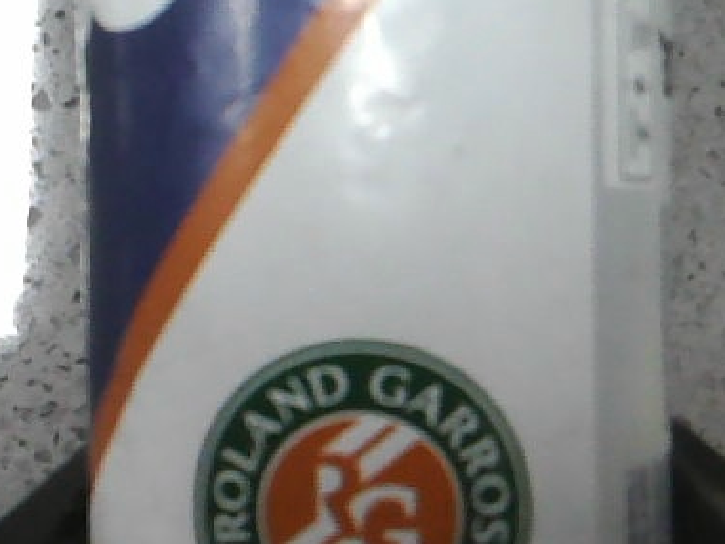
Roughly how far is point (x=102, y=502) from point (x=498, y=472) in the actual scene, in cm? 3.8 centimetres
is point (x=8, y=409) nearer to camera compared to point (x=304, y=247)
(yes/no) no
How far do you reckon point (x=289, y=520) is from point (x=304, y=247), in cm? 2.5 centimetres
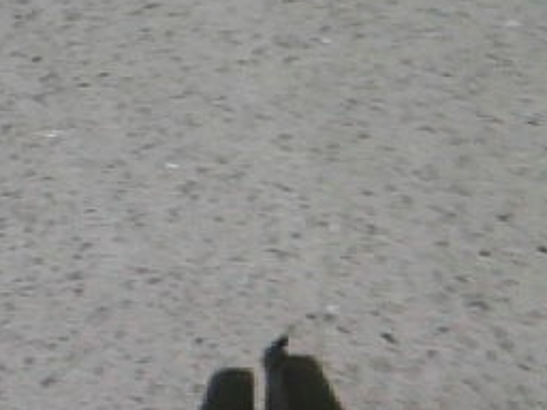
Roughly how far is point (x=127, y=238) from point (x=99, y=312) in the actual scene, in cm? 2.5 centimetres
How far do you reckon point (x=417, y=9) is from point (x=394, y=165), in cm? 6.0 centimetres
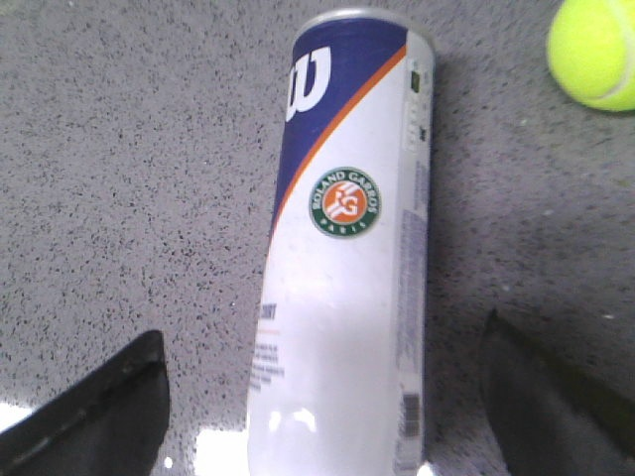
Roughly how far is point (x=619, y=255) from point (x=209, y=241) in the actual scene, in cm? 21.5 centimetres
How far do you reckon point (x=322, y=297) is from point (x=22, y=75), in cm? 32.6 centimetres
